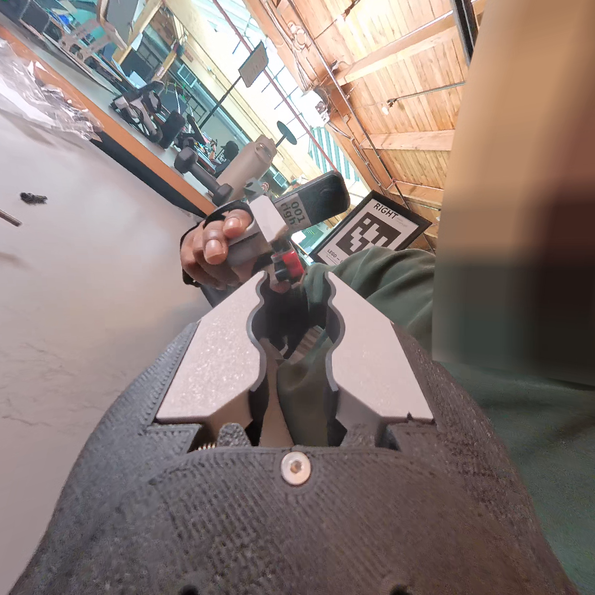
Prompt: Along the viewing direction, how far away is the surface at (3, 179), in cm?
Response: 23.9 centimetres, roughly.

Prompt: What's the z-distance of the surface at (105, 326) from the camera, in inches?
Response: 7.8 inches from the camera.

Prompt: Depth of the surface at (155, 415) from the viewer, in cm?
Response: I'd estimate 6.3 centimetres.

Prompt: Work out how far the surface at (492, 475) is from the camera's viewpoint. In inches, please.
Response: It's 2.1 inches away.

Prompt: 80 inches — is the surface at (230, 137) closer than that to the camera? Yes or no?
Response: No

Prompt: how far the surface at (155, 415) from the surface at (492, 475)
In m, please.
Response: Best guess: 0.078 metres.

